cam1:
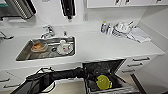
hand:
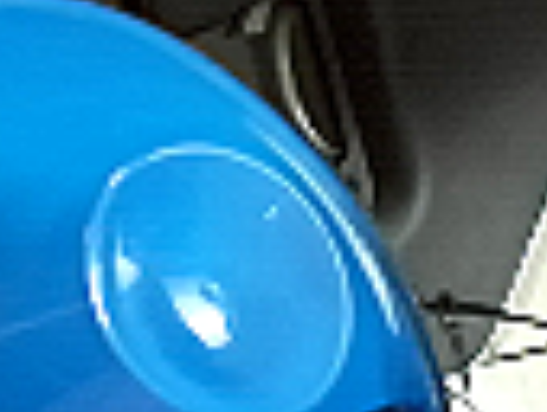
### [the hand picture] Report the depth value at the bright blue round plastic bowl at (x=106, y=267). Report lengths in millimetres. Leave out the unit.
198

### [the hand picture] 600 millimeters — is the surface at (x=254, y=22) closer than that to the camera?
Yes

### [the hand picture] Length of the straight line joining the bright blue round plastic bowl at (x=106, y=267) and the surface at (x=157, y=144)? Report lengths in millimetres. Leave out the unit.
51

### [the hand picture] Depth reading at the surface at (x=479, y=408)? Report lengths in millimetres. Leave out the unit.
752

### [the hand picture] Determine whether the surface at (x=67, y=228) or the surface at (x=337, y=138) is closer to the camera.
surface at (x=67, y=228)

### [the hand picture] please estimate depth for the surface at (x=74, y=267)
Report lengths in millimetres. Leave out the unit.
198

